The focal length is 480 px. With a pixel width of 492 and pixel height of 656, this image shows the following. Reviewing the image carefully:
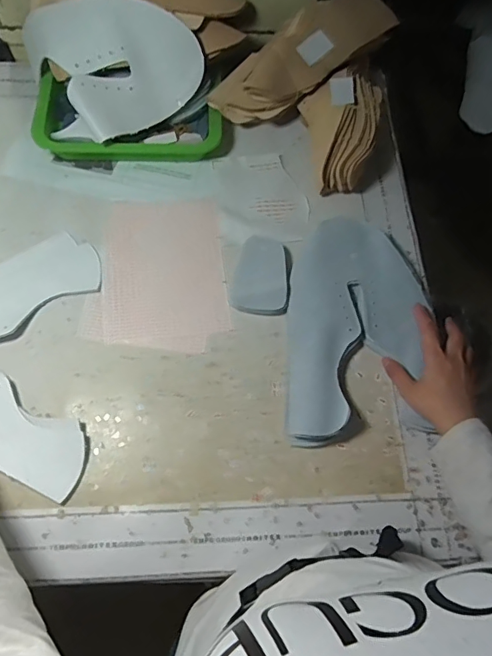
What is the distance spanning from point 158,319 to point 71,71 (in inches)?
13.87

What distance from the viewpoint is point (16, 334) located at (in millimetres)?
567

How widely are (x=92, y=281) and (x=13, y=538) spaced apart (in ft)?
0.981

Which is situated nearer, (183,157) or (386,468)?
(386,468)

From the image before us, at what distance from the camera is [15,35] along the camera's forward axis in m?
0.700

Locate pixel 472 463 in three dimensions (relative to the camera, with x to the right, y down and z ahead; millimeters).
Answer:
(219, 131, 461)

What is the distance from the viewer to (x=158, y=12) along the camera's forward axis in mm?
613

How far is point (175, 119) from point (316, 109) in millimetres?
202

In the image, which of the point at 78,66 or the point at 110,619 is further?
the point at 110,619

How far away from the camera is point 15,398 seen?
0.534 metres

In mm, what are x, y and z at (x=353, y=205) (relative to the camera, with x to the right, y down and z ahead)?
(149, -171, 664)

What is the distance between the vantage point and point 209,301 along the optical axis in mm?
606

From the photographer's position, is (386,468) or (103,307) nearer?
(386,468)

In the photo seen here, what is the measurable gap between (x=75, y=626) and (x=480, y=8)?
1.434 meters

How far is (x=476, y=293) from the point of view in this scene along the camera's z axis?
1.675m

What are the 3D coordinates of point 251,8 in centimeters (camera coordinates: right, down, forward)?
(0.8, -46.1, 68.7)

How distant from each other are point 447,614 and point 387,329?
0.374m

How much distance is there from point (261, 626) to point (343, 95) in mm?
645

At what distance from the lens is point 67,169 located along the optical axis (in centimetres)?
66.9

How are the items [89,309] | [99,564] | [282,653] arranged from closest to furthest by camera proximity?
[282,653]
[99,564]
[89,309]

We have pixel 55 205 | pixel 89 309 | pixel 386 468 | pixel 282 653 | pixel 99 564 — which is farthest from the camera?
pixel 55 205

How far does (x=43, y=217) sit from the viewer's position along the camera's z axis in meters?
0.640

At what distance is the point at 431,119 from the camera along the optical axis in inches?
58.48
